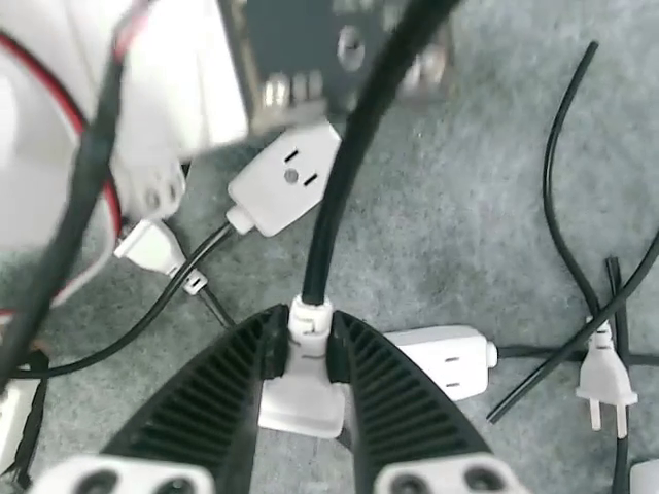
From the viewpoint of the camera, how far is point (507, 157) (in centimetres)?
21.0

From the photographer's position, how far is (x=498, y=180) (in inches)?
8.34

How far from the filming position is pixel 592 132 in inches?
8.26

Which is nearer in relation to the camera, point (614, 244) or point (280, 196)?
point (280, 196)

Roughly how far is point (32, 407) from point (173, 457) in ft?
0.589

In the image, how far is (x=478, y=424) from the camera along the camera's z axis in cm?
23.4

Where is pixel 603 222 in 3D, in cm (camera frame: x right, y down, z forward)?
(12.3, -1.1, 21.7)

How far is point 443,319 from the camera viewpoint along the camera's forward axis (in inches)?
8.78

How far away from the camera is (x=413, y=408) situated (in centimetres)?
9.3

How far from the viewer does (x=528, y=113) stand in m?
0.207

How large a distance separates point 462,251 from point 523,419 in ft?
0.302

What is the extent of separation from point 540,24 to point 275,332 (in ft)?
0.583

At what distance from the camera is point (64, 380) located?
22.1 cm

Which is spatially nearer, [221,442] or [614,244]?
[221,442]

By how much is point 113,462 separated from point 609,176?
0.222m

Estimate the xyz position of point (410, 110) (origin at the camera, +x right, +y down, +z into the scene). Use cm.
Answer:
(3.1, -6.0, 20.4)

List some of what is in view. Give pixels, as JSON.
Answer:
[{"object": "white block", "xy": [300, 407]}, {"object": "black cord", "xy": [350, 154]}]

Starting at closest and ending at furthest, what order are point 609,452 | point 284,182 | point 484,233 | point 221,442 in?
point 221,442, point 284,182, point 484,233, point 609,452
